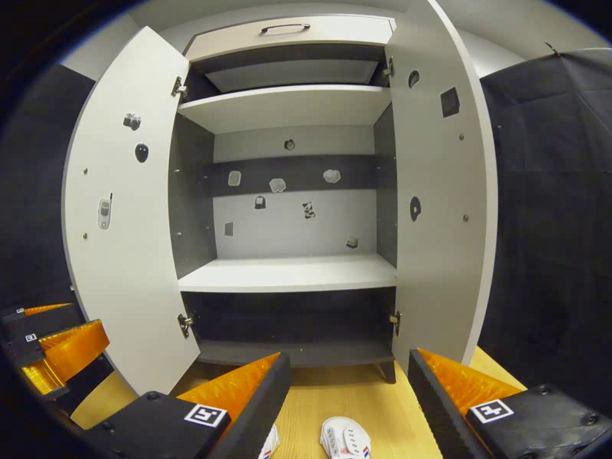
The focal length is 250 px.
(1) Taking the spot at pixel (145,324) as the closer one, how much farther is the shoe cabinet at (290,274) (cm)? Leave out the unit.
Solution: 19.6
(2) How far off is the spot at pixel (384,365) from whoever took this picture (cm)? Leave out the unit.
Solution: 48.5
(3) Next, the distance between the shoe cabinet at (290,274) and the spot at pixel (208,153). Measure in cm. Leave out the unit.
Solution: 48.6
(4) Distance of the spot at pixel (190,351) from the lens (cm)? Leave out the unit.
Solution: 44.1
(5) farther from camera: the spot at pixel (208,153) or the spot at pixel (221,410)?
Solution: spot at pixel (208,153)
